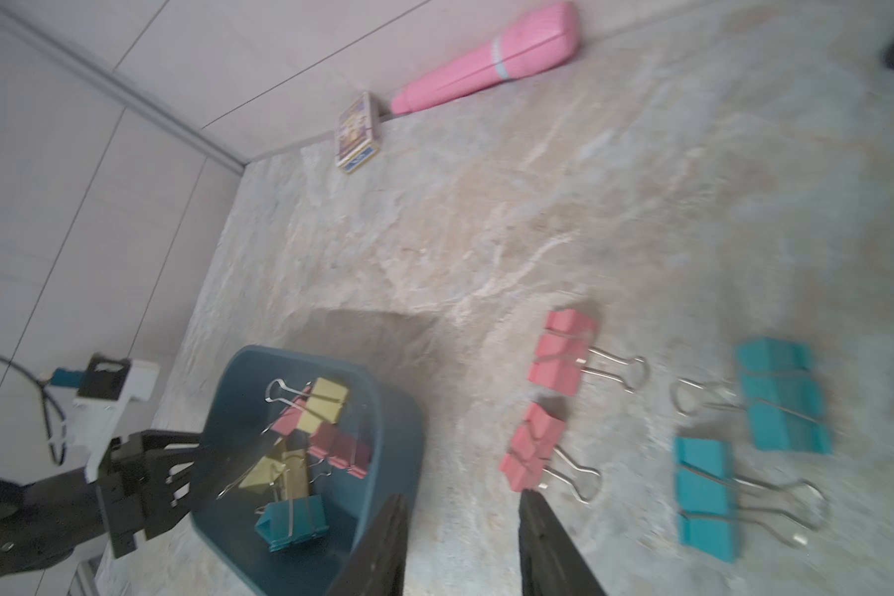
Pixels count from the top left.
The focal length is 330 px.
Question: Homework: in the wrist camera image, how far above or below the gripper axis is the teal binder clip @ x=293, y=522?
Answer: down: 185mm

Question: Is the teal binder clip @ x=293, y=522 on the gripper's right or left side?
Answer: left

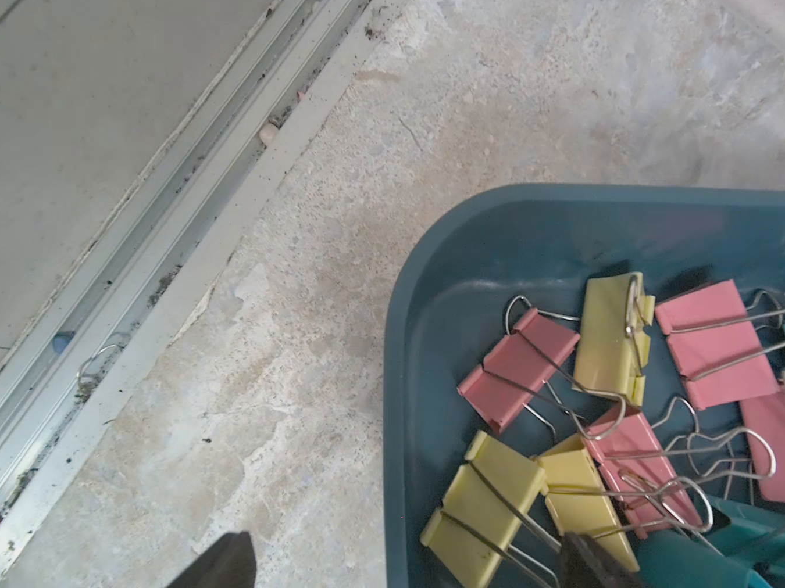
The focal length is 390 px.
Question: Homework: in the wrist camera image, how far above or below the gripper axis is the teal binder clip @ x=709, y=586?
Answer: down: 56mm

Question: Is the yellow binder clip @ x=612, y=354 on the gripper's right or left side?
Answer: right

